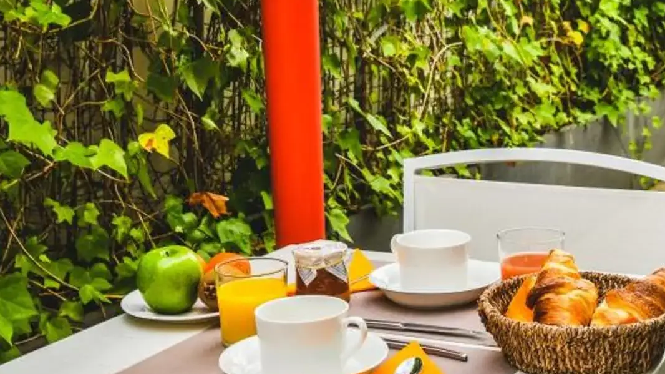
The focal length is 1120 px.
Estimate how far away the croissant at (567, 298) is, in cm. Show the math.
Edges: (527, 301), (598, 301)
Actual size: about 7.2 cm
Size in the image = 598 - 527 = 71 px
Distance = focal length * actual size / size in the image = 1120 * 7.2 / 71 = 113.6 cm
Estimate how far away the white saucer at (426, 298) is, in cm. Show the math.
Edges: (370, 281), (500, 275)
Actual size: about 15.6 cm
Size in the image = sqrt((500 - 370)^2 + (281 - 275)^2) = 130 px
Distance = focal length * actual size / size in the image = 1120 * 15.6 / 130 = 134.4 cm
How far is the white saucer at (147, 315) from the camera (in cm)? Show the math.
Edges: (120, 302), (218, 319)
Actual size: about 11.9 cm
Size in the image = sqrt((218 - 120)^2 + (319 - 302)^2) = 99 px
Distance = focal length * actual size / size in the image = 1120 * 11.9 / 99 = 134.6 cm
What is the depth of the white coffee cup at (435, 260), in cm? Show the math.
Edges: (392, 253), (469, 253)
Actual size: about 9.5 cm
Size in the image = 469 - 392 = 77 px
Distance = focal length * actual size / size in the image = 1120 * 9.5 / 77 = 138.2 cm
